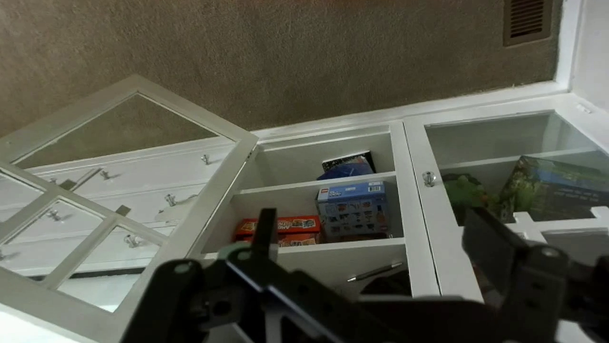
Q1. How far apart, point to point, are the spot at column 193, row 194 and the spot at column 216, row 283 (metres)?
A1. 0.97 m

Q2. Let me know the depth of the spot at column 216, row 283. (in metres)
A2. 0.11 m

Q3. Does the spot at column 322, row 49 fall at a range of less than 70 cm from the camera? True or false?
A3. false

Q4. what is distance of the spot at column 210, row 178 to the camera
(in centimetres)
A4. 106 cm

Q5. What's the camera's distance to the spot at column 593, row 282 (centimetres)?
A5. 11 cm

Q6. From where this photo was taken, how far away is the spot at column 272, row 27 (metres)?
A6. 1.16 m

